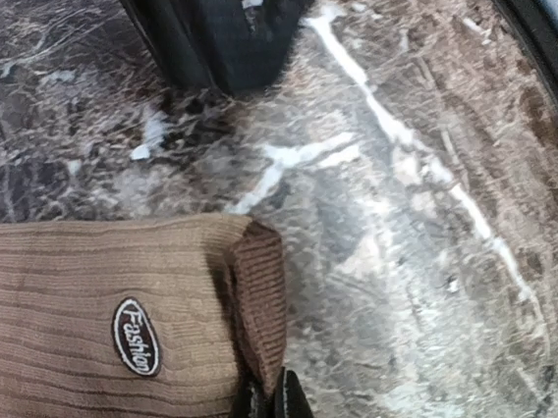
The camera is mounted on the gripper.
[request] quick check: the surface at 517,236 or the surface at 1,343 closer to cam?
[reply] surface at 1,343
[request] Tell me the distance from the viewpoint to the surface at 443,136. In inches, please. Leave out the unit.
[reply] 4.4
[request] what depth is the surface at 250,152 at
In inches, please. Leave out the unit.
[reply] 4.1
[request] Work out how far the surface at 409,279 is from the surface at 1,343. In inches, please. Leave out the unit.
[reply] 5.6
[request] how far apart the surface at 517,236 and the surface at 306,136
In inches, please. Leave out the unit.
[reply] 3.6
